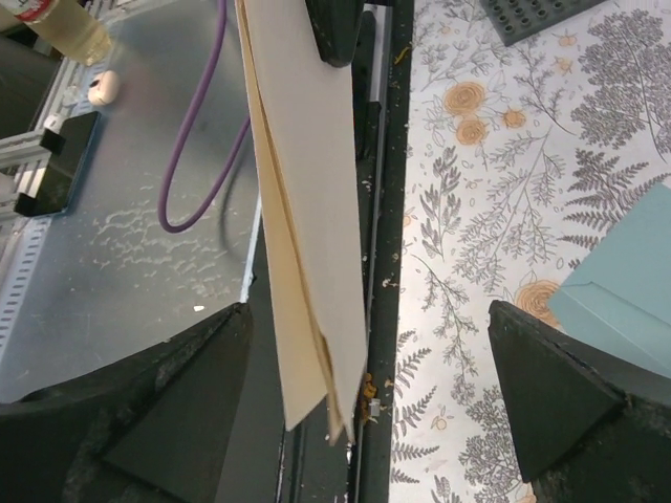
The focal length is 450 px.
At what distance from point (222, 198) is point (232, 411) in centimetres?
40.5

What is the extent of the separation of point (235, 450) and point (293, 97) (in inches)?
13.15

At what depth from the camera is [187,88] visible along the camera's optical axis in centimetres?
62.4

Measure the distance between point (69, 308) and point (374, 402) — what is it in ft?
1.300

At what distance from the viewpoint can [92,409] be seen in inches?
2.75

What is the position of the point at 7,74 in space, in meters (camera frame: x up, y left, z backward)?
(0.512, 0.945, -1.387)

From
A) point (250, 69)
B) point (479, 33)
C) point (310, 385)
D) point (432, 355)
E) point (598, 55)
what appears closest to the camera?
point (250, 69)

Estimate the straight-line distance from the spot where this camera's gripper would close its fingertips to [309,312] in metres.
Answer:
0.032

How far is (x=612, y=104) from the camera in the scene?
363 millimetres

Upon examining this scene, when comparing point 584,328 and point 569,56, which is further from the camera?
point 569,56

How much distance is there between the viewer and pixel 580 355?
0.092 metres

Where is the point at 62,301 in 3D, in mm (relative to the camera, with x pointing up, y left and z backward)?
(-60, 325, -565)

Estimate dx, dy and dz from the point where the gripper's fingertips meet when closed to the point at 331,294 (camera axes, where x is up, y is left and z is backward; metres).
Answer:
(0.002, 0.013, -0.041)

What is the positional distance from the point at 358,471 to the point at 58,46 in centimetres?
77.7

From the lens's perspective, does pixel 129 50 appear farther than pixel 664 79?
Yes

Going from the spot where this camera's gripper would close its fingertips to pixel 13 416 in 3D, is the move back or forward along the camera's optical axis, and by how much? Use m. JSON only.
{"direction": "back", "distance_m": 0.091}

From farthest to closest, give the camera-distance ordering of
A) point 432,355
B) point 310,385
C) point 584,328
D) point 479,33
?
point 479,33 → point 432,355 → point 584,328 → point 310,385

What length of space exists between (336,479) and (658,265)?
0.940 feet

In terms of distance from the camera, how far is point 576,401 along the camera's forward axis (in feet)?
0.271

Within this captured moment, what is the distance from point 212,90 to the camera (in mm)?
598

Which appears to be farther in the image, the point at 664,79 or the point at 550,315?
the point at 664,79

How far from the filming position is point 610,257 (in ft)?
1.047

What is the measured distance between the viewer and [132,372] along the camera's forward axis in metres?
0.091

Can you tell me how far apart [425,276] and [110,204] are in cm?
42.8

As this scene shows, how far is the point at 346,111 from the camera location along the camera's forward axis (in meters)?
0.192

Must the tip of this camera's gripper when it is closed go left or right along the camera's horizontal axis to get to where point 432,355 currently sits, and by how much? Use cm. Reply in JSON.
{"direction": "right", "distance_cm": 6.5}

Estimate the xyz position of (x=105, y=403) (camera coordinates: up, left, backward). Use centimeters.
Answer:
(-2.4, 3.6, -7.4)
